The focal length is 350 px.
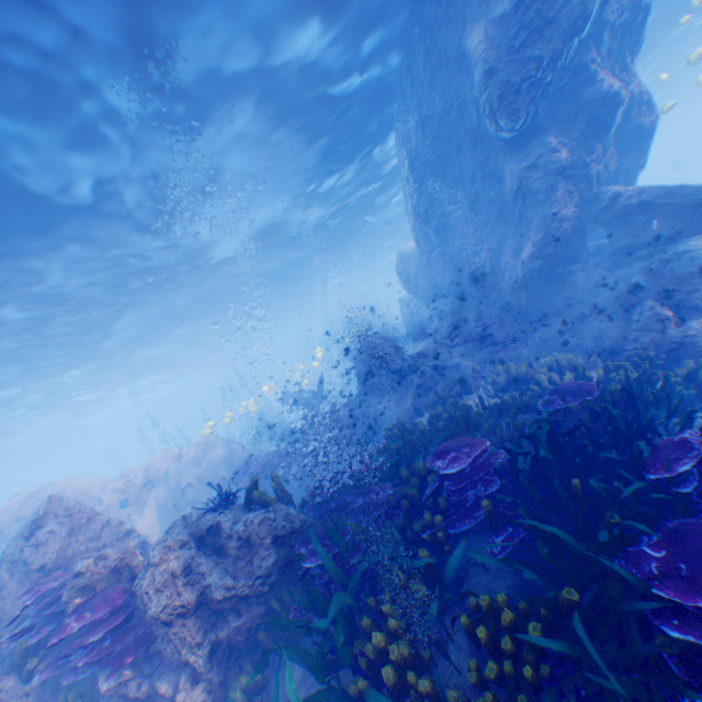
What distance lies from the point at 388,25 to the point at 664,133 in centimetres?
7251

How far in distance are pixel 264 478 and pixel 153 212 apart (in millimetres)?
11597

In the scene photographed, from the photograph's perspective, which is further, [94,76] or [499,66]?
[499,66]

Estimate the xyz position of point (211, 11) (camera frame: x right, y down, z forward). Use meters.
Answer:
(-3.12, -7.58, 7.84)

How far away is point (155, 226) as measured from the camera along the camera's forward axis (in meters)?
14.3

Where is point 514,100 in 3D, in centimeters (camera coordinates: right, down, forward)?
(443, -677, 948)

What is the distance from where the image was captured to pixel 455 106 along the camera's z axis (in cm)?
1186

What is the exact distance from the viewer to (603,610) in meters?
3.59

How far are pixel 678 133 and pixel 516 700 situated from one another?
96554 millimetres

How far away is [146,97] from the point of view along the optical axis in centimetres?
898

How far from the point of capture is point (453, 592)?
4.38 meters

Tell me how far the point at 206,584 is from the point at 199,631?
619mm

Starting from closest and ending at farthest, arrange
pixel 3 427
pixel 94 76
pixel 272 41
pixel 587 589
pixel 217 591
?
pixel 587 589
pixel 217 591
pixel 94 76
pixel 272 41
pixel 3 427

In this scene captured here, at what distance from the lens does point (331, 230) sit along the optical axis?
24.8 m

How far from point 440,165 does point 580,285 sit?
7069mm

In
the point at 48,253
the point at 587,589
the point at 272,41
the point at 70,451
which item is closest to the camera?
the point at 587,589

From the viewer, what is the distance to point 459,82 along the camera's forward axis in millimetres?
11203

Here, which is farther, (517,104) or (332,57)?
(332,57)

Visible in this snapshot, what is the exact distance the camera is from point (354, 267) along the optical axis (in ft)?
129

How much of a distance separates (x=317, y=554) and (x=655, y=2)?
2740cm

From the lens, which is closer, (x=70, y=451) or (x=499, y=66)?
(x=499, y=66)

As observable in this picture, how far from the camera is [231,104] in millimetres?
10484

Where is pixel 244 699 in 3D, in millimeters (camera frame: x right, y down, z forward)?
(-1444, 4701, 4738)
